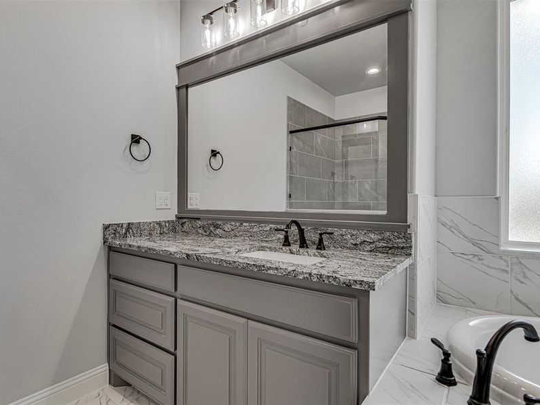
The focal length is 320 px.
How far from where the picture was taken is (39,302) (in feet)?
5.28

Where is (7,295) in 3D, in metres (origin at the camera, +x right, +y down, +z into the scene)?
(-1.26, 0.44, 1.50)

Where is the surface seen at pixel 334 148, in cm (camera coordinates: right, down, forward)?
(35, -29, 171)

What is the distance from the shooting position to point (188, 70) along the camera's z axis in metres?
2.28

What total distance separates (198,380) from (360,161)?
128 centimetres

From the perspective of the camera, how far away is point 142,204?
82.2 inches

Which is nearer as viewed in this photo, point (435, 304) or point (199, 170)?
point (435, 304)

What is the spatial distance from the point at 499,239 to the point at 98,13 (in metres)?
2.57

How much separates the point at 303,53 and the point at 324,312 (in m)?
1.43

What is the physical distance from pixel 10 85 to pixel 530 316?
2.75 m

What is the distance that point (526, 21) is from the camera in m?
1.66

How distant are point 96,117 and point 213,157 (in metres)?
0.75

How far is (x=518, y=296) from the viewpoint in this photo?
160 centimetres

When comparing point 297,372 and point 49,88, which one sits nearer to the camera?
point 297,372

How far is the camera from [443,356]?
1.11m

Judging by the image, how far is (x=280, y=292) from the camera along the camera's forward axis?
1152mm

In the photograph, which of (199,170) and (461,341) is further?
(199,170)

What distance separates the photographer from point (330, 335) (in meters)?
1.03

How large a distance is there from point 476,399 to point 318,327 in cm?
48

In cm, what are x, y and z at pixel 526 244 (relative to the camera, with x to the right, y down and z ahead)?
(132, 22, 163)

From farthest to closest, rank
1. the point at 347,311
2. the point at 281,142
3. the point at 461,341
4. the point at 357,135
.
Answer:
1. the point at 281,142
2. the point at 357,135
3. the point at 461,341
4. the point at 347,311

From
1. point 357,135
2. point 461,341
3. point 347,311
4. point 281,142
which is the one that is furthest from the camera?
point 281,142

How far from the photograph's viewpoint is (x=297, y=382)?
1.09 meters
